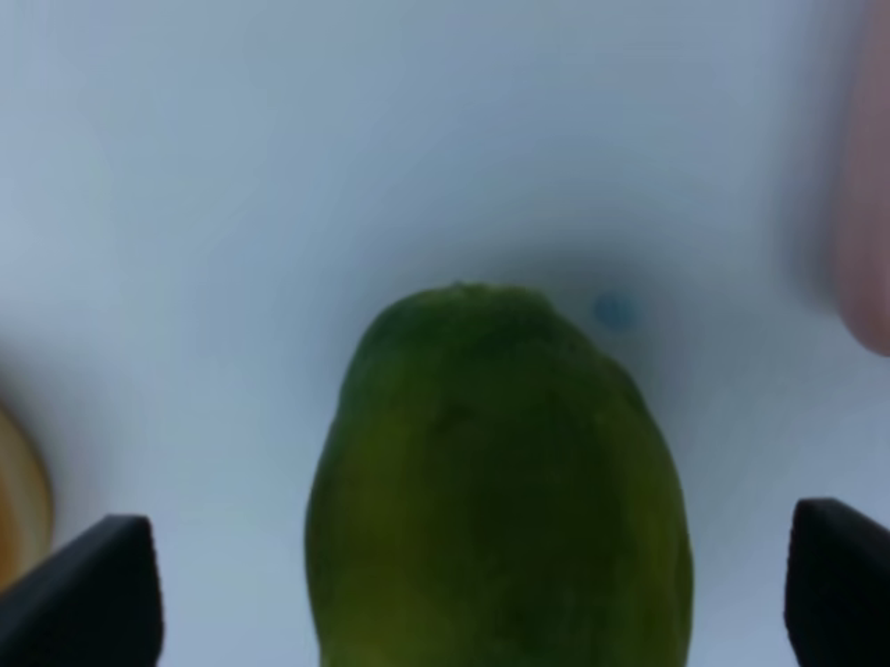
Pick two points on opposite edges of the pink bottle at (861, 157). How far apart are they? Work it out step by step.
Physical size ≈ 5.2 cm
Edges: (861, 53), (861, 342)
Size in the image = 342 − 53 = 289 px
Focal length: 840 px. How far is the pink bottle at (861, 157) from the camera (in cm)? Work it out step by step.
Distance from the camera = focal length × physical size / size in the image = 840 × 5.2 / 289 = 15.1 cm
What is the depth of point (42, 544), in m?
0.173
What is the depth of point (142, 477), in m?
0.176
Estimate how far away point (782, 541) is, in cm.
17.0
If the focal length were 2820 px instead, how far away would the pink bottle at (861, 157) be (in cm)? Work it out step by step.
Distance from the camera = focal length × physical size / size in the image = 2820 × 5.2 / 289 = 50.7 cm
